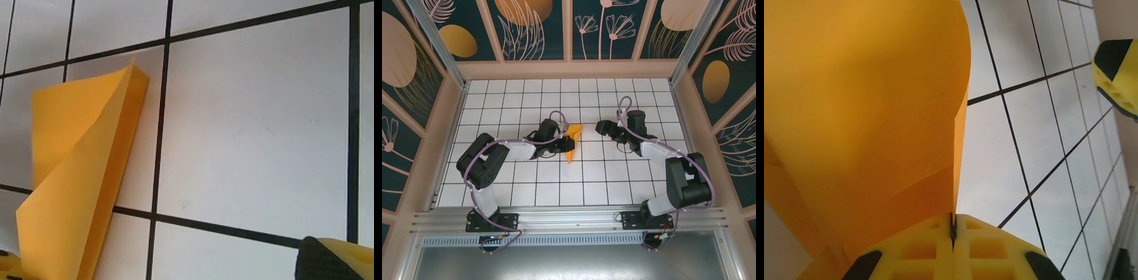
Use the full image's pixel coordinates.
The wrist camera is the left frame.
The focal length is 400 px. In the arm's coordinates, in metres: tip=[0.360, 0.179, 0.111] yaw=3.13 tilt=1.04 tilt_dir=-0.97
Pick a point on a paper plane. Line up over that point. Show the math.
Paper plane: pixel (79, 171)
Where the gripper would land: (312, 252)
Gap right in the image ≈ -0.092 m
Gap up in the image ≈ 0.041 m
Image right, in the arm's axes = (cos(yaw), sin(yaw)) = (cos(3.13), sin(3.13)) = (-1.000, 0.012)
Image up, in the arm's axes = (-sin(yaw), cos(yaw)) = (-0.012, -1.000)
Move = gap right * image right + gap up * image up = -0.092 * (-1.000, 0.012) + 0.041 * (-0.012, -1.000) = (0.092, -0.042) m
Target = tip + move = (0.360, 0.179) + (0.092, -0.042) = (0.452, 0.137) m
Length of the move = sqrt(0.092^2 + (-0.042)^2) = 0.101 m
Already lined up (within 0.02 m)? 0.101 >= 0.02, so no
